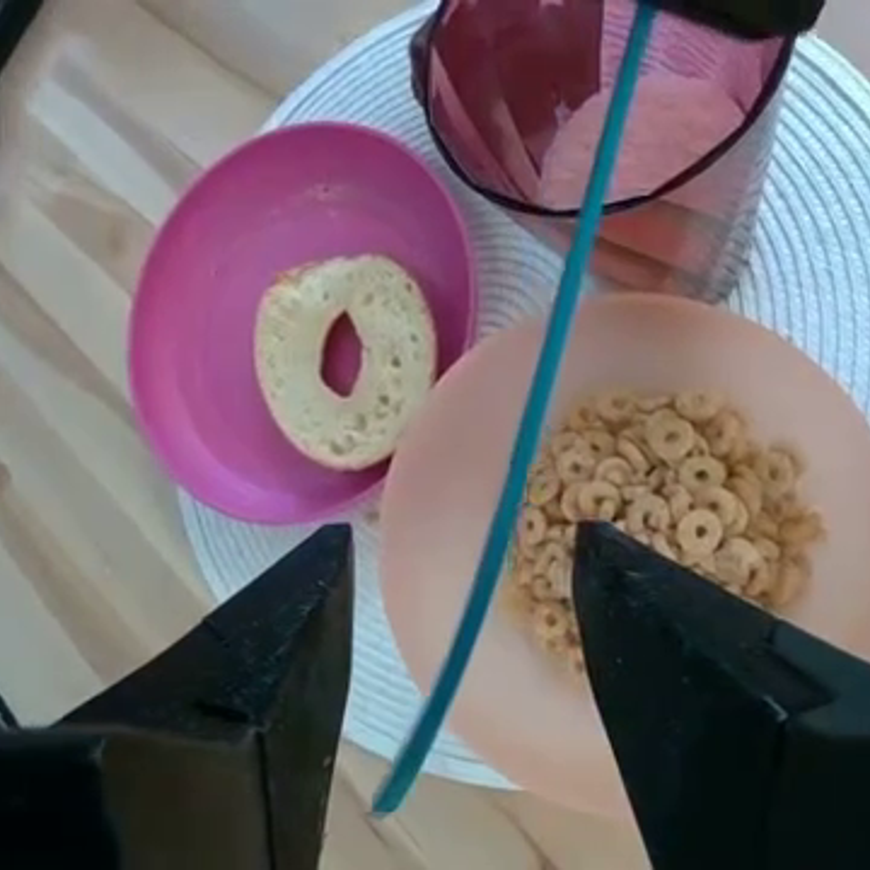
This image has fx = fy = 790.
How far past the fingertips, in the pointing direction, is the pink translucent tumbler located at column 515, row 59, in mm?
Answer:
160 mm.
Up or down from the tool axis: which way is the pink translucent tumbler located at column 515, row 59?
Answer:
Up.
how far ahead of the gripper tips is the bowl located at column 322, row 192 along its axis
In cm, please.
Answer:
32.1 cm.
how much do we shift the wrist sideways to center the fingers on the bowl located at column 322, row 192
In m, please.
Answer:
0.055 m left.
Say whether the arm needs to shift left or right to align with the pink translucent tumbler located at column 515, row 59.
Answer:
Right.
